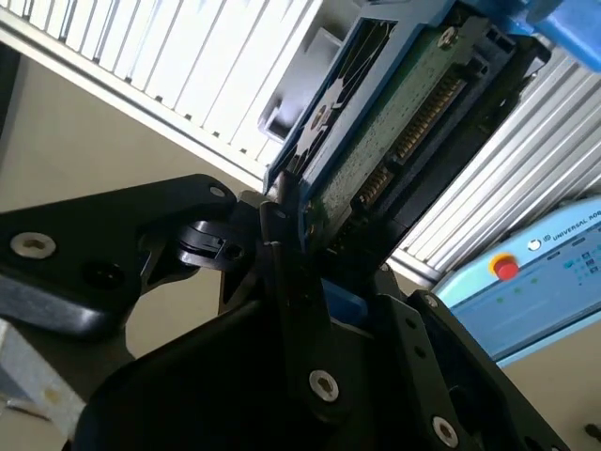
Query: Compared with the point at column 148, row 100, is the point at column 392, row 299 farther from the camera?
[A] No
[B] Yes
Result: [A] No
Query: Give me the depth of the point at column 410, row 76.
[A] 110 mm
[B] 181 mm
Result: [A] 110 mm
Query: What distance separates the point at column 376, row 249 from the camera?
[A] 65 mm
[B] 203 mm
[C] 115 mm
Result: [C] 115 mm
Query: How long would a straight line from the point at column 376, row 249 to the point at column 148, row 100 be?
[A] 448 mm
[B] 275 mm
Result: [A] 448 mm
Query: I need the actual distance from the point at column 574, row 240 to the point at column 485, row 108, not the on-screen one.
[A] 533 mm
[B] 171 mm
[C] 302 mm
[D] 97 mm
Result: [A] 533 mm
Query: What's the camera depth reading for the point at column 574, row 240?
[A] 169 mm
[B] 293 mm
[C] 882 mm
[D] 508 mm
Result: [D] 508 mm
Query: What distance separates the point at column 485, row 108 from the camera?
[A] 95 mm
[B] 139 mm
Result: [A] 95 mm
